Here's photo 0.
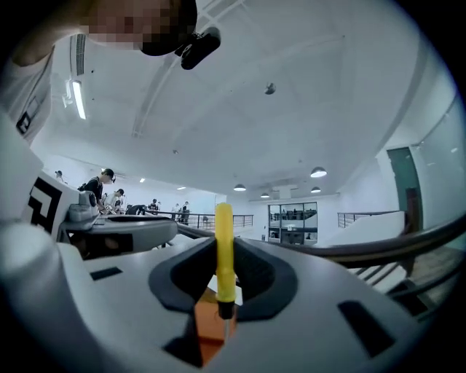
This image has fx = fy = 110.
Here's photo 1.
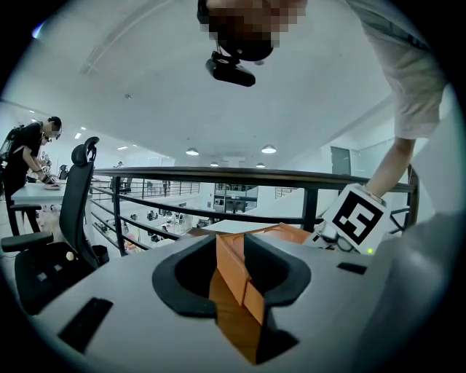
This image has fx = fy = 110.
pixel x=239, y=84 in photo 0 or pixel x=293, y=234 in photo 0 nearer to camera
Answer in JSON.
{"answer": "pixel x=239, y=84 in photo 0"}
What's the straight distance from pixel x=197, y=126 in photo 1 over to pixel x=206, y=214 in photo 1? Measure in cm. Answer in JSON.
{"answer_cm": 380}
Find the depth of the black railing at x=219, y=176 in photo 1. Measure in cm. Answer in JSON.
{"answer_cm": 47}
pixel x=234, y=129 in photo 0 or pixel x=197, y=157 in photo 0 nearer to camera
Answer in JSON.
{"answer": "pixel x=234, y=129 in photo 0"}
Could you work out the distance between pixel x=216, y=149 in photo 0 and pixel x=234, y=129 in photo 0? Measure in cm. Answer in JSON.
{"answer_cm": 97}
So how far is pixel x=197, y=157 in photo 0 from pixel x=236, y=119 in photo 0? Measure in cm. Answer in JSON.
{"answer_cm": 194}
